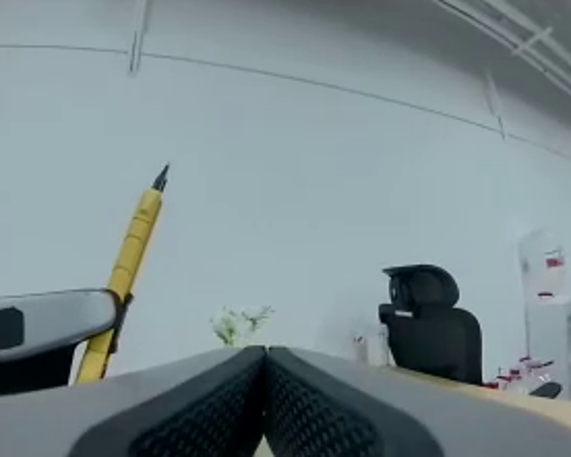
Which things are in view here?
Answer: Gripper, yellow pen-like tool, grey and black device, white flowers, black office chair, items with red parts
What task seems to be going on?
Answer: Possibly handling a yellow pen-like tool
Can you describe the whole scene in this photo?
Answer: A gripper with dark textured pads fills the bottom edge, and a yellow pen-like tool with a dark pointed tip stands at an angle on the left, beside a grey and black device. Behind them are a white-flowered plant, a black office chair with a headrest, and some items with red parts on the right. The background is a large plain pale wall, with pipes or beams near the ceiling.
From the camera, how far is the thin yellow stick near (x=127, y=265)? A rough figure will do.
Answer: Around 0.2 m
